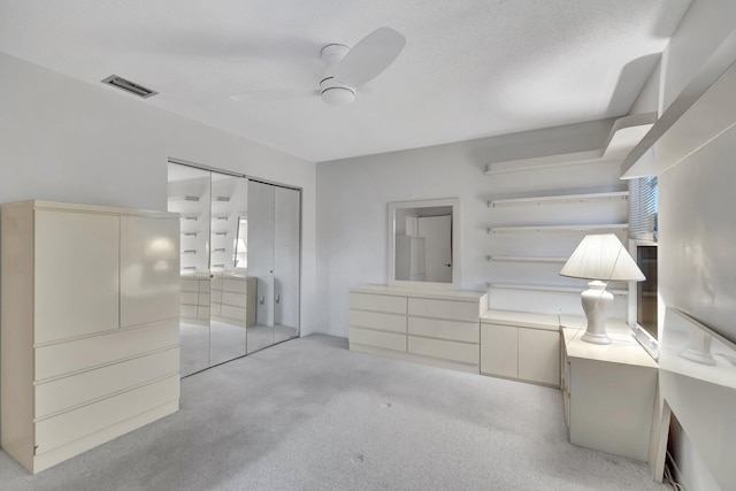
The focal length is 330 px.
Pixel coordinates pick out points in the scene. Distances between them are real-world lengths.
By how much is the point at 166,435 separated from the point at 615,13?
380 cm

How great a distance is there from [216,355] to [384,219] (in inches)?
103

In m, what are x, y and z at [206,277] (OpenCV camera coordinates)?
(-1.73, 0.34, 3.53)

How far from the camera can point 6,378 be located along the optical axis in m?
2.12

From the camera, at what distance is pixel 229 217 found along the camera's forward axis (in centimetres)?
377

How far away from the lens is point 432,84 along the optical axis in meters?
2.55

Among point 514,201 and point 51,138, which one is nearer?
point 51,138

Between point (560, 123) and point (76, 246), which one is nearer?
point (76, 246)

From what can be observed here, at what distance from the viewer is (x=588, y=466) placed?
79.1 inches

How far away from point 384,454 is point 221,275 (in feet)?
8.39

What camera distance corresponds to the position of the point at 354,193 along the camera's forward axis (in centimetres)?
474

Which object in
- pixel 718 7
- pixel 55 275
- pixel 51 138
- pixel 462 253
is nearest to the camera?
pixel 718 7

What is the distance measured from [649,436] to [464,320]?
1.67 m

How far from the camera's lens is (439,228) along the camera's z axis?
13.5 ft

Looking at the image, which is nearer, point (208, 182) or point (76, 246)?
point (76, 246)

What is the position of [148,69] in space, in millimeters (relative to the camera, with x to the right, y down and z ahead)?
(-1577, -1266, 2373)

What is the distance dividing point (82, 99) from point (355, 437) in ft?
10.7

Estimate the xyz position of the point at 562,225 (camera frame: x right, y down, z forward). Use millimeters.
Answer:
(2011, -202, 3402)

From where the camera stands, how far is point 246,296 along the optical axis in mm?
3986

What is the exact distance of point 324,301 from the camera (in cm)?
499

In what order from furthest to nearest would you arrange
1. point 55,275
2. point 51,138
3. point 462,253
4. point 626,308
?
point 462,253 → point 626,308 → point 51,138 → point 55,275

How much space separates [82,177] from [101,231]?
2.21 ft

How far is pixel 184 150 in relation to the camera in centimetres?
328
